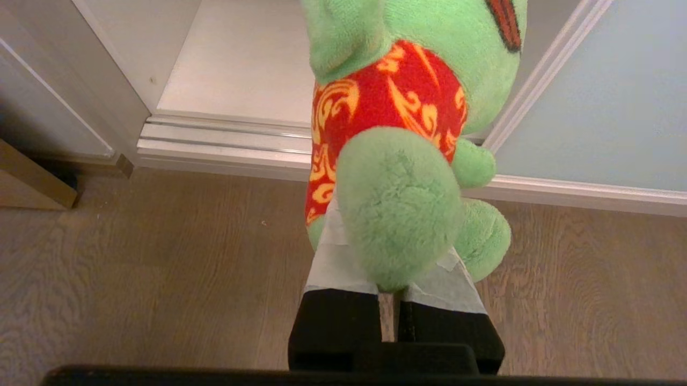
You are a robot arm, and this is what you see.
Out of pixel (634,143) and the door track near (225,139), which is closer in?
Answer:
Pixel (634,143).
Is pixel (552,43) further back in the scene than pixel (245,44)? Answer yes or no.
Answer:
No.
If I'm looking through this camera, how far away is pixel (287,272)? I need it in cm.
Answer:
71.1 cm.
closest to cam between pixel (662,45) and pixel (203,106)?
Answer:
Pixel (662,45).
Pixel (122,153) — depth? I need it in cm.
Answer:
74.6 cm.
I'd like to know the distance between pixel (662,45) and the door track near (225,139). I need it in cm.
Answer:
73.9 cm.
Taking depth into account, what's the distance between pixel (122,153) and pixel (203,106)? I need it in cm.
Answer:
19.8 cm.
